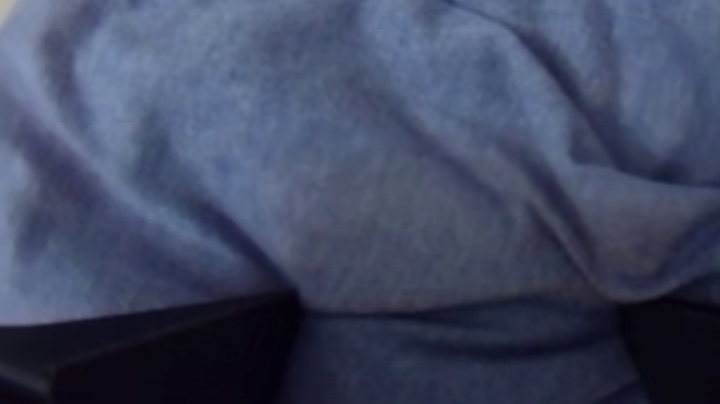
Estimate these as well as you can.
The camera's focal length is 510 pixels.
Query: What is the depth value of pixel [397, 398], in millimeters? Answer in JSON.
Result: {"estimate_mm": 95}
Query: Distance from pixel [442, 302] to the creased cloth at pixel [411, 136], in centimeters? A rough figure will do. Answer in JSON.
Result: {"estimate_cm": 3}
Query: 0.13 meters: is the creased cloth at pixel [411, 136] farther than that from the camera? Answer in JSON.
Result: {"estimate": false}
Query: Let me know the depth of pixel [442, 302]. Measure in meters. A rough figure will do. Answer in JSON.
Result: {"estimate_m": 0.09}
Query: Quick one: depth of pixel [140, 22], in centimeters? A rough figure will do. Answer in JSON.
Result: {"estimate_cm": 11}
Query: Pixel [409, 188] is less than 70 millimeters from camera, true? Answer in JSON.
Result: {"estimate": false}
